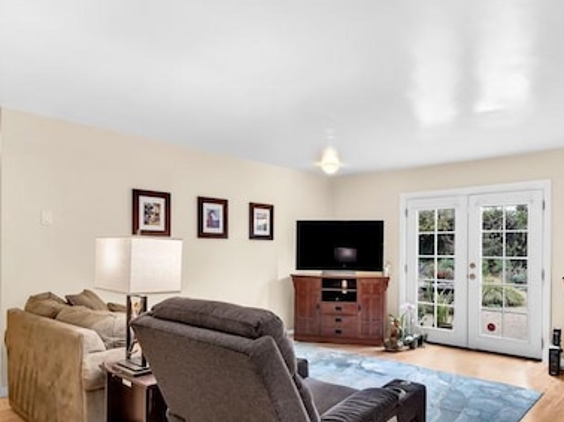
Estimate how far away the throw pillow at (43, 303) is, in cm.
325.4
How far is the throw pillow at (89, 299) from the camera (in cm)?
350.0
